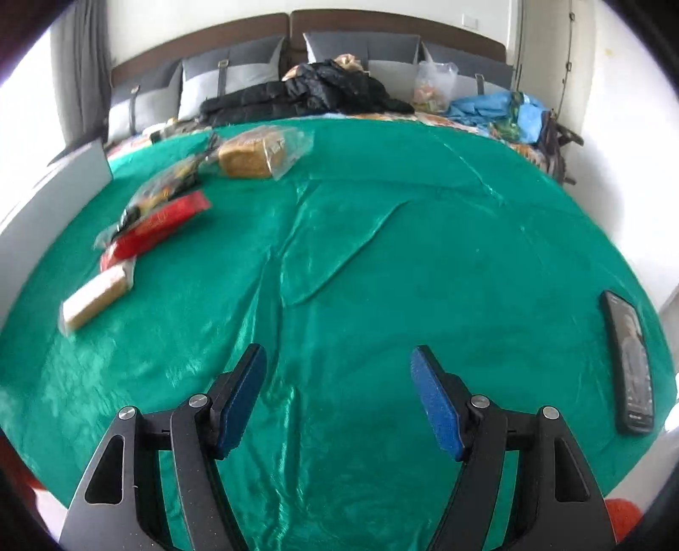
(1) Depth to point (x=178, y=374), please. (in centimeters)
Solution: 11.9 centimeters, roughly.
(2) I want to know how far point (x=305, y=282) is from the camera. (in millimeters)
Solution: Estimated at 166 millimeters.
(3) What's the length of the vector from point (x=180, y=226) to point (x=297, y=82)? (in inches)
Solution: It's about 36.3 inches.
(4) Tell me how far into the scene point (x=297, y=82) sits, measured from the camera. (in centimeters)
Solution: Depth: 79.1 centimeters.
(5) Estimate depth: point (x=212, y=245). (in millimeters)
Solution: Somewhere near 192 millimeters.
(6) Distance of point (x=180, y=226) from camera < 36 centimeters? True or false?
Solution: true
